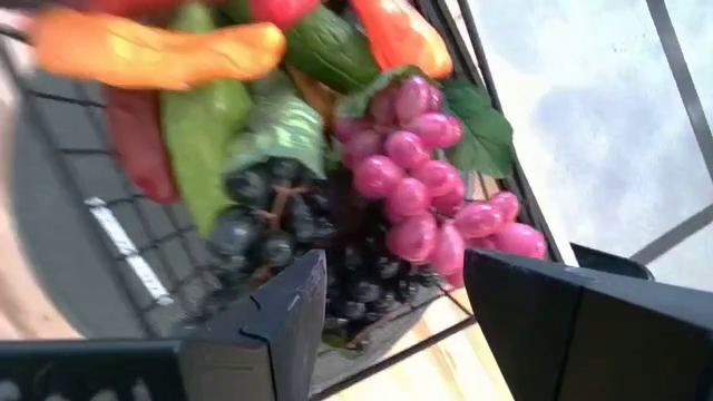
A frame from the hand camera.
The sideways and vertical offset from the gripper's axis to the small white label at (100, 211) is 21.7 cm left and 5.0 cm down.
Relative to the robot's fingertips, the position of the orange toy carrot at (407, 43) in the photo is higher.
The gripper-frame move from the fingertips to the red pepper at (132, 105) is 13.8 cm left, 3.6 cm up and 10.6 cm forward.
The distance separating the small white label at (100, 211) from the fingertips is 27.6 cm.
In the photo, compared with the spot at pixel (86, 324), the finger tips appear higher.
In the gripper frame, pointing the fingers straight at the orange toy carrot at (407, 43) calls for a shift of 1.3 cm right and 6.7 cm up.
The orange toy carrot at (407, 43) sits 19.9 cm from the camera.
